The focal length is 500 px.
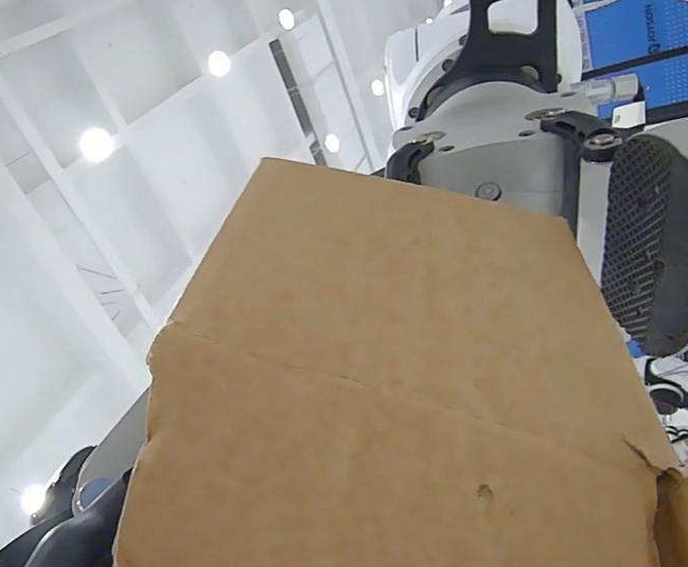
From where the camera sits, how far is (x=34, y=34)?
11.333ft

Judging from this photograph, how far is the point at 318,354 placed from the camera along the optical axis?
0.08 meters

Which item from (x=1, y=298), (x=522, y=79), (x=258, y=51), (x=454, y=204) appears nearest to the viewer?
(x=454, y=204)

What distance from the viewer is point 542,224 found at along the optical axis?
122 millimetres

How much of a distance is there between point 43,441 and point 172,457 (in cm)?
404.9

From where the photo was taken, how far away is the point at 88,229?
3600mm

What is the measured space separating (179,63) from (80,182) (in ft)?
5.33

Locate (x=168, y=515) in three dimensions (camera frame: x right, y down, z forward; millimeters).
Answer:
(-23, 30, 58)

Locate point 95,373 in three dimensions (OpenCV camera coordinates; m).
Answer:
(-2.020, 0.717, 3.574)

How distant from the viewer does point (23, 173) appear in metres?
3.34

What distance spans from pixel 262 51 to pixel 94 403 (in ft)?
13.42

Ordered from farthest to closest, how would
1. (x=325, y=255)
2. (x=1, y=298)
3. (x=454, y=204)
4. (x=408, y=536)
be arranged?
(x=1, y=298)
(x=454, y=204)
(x=325, y=255)
(x=408, y=536)

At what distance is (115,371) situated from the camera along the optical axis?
12.159 ft

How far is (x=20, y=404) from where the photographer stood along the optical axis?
3118 mm

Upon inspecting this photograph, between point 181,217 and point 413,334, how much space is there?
4.72 metres

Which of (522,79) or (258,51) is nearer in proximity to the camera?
(522,79)

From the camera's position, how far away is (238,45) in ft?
16.92

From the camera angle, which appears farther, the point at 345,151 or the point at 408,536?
the point at 345,151

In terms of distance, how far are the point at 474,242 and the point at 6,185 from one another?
3.93m

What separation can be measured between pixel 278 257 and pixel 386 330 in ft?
0.08

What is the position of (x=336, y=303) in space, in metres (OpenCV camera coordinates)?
(-0.003, 0.004, 0.087)

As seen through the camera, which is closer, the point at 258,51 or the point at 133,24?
the point at 133,24

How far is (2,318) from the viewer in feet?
10.10
